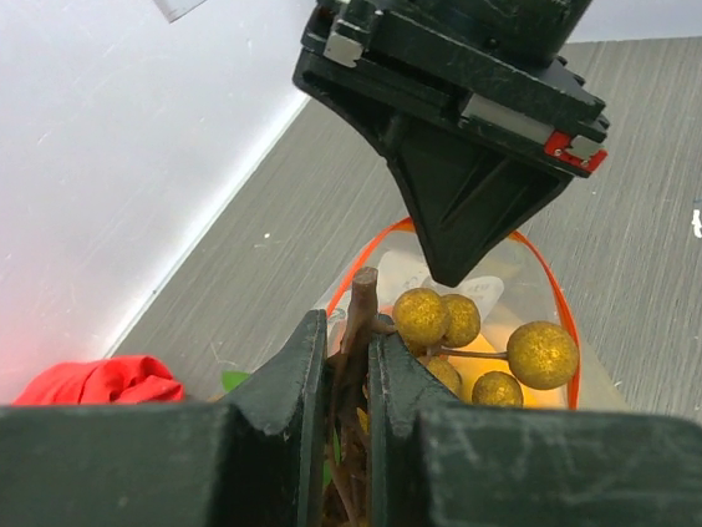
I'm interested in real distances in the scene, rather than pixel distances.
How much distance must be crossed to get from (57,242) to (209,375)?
23.9 centimetres

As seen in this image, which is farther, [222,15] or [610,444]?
[222,15]

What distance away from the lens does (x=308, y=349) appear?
4.30 inches

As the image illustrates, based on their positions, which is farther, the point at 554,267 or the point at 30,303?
the point at 30,303

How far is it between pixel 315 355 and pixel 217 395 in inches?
17.03

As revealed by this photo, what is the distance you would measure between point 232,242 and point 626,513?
0.643 meters

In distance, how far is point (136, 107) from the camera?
60.3 cm

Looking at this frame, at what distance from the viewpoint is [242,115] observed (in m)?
0.737

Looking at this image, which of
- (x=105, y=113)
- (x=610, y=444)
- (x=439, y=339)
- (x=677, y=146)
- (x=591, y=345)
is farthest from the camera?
(x=105, y=113)

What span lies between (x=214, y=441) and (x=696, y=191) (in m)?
0.525

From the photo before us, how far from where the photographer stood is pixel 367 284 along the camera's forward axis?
113mm

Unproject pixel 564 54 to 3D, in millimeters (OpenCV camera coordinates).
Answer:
(277, -272, 631)

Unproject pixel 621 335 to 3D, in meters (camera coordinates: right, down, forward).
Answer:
(0.217, 0.058, 0.388)

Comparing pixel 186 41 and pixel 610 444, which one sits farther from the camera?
pixel 186 41

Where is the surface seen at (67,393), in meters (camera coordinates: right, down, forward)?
(-0.261, 0.119, 0.444)

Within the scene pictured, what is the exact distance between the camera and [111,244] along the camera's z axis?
61.0 cm

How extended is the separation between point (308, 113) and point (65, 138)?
0.357 metres

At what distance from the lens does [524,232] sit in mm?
484

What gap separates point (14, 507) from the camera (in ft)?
0.097

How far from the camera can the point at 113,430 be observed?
0.033 meters

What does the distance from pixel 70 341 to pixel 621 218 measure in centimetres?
62.7

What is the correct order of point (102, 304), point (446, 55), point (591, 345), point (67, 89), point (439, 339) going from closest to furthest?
point (446, 55) < point (439, 339) < point (591, 345) < point (67, 89) < point (102, 304)

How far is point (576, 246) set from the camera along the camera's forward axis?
45.3 centimetres
